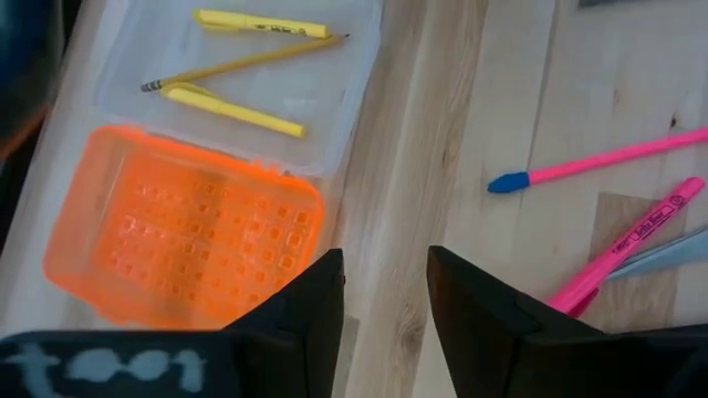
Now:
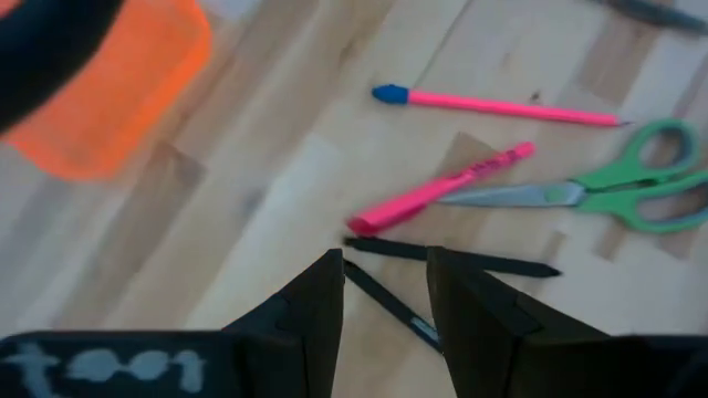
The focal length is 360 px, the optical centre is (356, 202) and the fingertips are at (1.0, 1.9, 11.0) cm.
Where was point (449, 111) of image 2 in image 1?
[578, 175]
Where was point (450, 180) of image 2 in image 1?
[615, 253]
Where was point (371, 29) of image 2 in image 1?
[460, 124]
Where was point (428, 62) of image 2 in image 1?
[532, 135]
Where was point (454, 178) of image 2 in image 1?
[618, 249]
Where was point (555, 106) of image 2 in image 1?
[702, 124]
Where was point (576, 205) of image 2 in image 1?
out of view
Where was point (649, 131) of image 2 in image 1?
out of view
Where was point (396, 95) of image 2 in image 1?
[515, 182]
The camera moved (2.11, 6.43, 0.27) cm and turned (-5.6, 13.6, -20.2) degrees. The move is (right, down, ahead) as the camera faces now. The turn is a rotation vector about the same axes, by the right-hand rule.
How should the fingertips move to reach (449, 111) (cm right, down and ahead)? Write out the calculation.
Match in image 1: (578, 175)
Lens distortion: small
Corrected for the turn = (578, 175) rotated by (5.6, -13.6, 20.2) degrees = (477, 201)
Disparity in y = 201 - 111 = 90 px
Pixels from centre = 201 - 202 = -1 px
Depth = (focal length · move down - pixels from centre · move ahead) / disparity = (360 · 6.43 - (-1) · 0.27) / 90 = (2314.8 - (-0.27)) / 90 = 2315.07 / 90 = 25.7 cm
Right of the camera = (x - centre x) · depth / focal length = (449 - 356) · 25.7 / 360 = 6.6 cm
Down from the camera = (y - centre y) · depth / focal length = (111 - 202) · 25.7 / 360 = -6.5 cm
From the fingertips = (right, down, depth) - fingertips = (6.6, -6.5, 25.7) - (1.0, 1.9, 11.0) = (5.6, -8.4, 14.7) cm
Between the fingers? no
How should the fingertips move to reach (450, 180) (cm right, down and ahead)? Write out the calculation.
Match in image 1: (615, 253)
Lens distortion: small
Corrected for the turn = (615, 253) rotated by (5.6, -13.6, 20.2) degrees = (479, 275)
Disparity in y = 275 - 180 = 95 px
Pixels from centre = 275 - 202 = 73 px
Depth = (focal length · move down - pixels from centre · move ahead) / disparity = (360 · 6.43 - 73 · 0.27) / 95 = (2314.8 - 19.71) / 95 = 2295.09 / 95 = 24.2 cm
Right of the camera = (x - centre x) · depth / focal length = (450 - 356) · 24.2 / 360 = 6.3 cm
Down from the camera = (y - centre y) · depth / focal length = (180 - 202) · 24.2 / 360 = -1.5 cm
From the fingertips = (right, down, depth) - fingertips = (6.3, -1.5, 24.2) - (1.0, 1.9, 11.0) = (5.3, -3.4, 13.2) cm
Between the fingers? no
